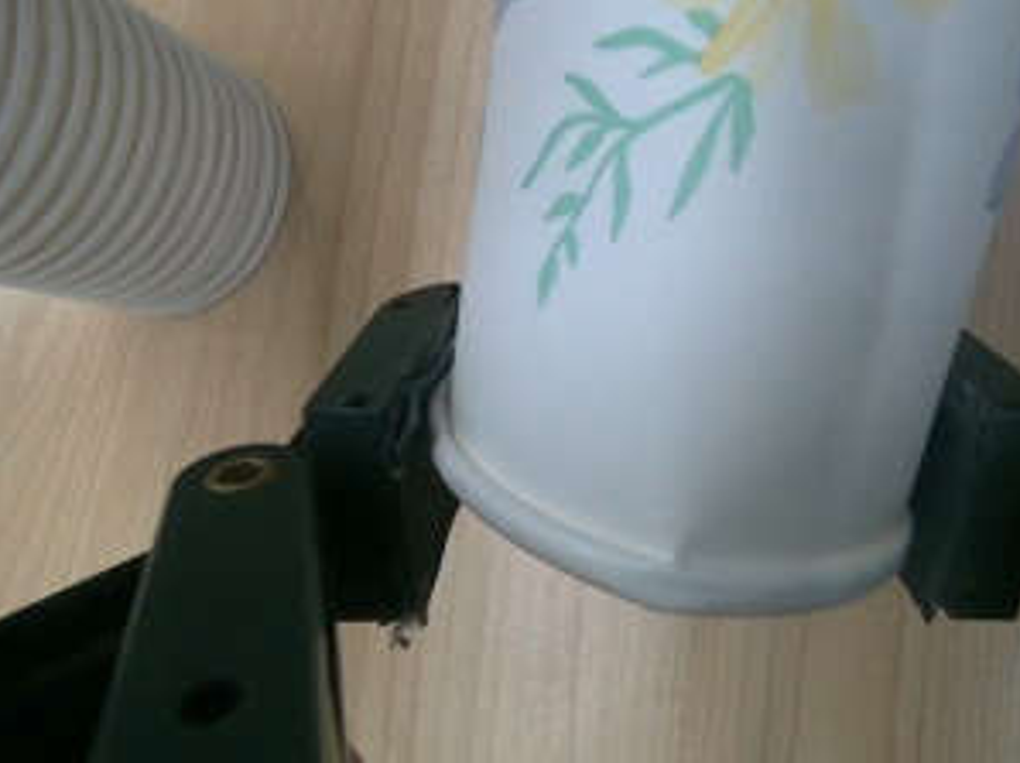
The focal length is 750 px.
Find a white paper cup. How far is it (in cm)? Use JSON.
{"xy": [758, 107], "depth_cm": 5.7}
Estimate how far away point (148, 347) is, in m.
0.206
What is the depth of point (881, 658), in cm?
14.7
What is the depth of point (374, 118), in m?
0.194
